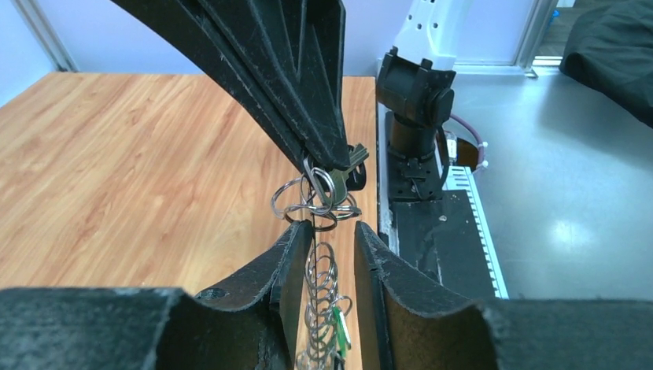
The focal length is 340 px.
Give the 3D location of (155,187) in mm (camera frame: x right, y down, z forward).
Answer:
(-241, 4, 480)

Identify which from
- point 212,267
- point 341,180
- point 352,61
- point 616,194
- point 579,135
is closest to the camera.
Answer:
point 341,180

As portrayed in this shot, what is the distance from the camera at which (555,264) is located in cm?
36.8

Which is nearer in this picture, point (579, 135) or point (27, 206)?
point (27, 206)

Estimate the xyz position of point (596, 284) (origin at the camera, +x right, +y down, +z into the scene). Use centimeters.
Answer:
(28.5, 10.5, 34.9)

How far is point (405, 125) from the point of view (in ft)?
1.48

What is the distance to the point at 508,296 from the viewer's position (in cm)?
34.3

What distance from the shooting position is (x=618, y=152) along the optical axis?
0.49m

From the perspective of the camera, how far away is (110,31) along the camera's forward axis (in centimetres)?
73.9

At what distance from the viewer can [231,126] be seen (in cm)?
58.1

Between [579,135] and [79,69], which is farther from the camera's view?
[79,69]

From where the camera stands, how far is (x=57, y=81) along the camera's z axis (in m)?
0.72

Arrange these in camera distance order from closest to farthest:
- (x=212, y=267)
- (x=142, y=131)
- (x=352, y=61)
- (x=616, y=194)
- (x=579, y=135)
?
(x=212, y=267) < (x=616, y=194) < (x=579, y=135) < (x=142, y=131) < (x=352, y=61)

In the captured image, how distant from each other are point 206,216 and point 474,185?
1.173 ft

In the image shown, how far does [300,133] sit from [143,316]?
0.10m

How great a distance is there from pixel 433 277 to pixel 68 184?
51.3 cm

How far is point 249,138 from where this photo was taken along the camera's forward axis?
555 mm

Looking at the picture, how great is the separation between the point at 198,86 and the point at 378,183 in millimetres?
433

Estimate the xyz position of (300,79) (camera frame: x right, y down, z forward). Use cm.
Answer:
(-1.0, -3.9, 12.7)

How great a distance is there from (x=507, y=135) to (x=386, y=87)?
24.6 centimetres

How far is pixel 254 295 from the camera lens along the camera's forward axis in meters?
0.07

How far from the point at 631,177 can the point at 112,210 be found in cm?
70.5

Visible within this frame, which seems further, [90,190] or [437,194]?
[90,190]
